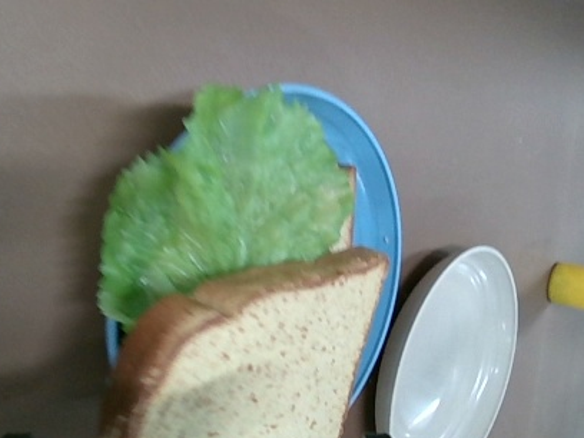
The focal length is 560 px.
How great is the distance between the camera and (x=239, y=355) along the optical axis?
0.688 feet

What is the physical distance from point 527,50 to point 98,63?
43.0 centimetres

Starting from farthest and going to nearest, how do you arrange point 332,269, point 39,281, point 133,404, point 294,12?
point 294,12
point 332,269
point 39,281
point 133,404

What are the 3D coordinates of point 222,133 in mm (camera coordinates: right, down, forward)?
(-26, -32, 208)

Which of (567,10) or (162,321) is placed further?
(567,10)

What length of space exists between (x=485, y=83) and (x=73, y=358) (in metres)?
0.39

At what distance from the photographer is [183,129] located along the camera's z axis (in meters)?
0.25

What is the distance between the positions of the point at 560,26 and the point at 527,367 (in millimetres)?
362

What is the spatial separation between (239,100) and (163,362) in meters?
0.10

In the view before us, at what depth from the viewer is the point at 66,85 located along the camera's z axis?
209mm

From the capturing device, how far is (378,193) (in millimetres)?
339

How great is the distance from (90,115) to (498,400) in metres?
0.46

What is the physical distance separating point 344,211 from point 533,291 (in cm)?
45.1

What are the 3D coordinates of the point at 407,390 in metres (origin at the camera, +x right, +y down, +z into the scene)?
(0.087, 0.131, 0.431)

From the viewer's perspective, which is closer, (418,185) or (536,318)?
(418,185)

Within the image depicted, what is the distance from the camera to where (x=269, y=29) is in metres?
0.28

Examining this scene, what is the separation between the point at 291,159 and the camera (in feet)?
0.74

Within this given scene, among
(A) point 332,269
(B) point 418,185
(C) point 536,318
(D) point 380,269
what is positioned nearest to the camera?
(A) point 332,269

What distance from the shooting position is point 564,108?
61.3 centimetres

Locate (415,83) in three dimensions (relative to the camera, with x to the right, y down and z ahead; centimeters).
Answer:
(8.4, -9.3, 39.3)

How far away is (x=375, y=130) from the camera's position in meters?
0.37

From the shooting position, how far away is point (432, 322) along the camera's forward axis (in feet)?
1.47

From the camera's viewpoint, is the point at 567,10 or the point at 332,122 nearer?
the point at 332,122
